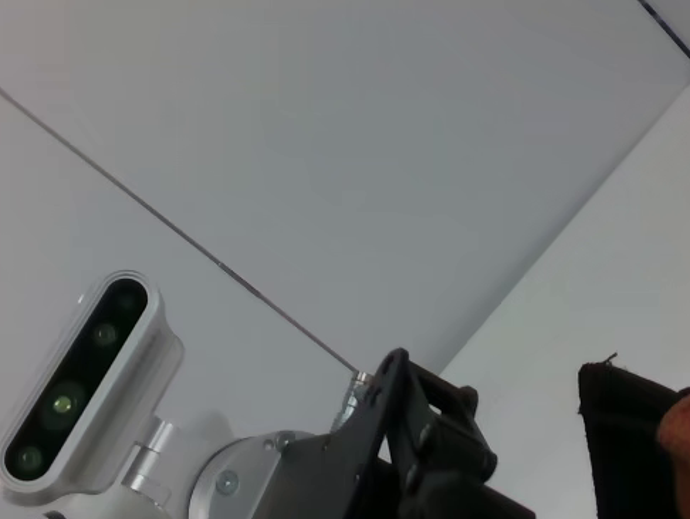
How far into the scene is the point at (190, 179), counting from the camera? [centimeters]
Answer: 69.3 centimeters
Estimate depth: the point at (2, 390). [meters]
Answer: 0.699 meters
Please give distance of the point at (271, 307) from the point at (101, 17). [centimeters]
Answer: 26.6 centimeters
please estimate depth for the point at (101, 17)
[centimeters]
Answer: 65.2 centimeters
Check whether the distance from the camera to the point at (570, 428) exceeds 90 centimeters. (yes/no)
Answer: no
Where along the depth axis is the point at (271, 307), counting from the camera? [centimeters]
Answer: 73.3 centimeters
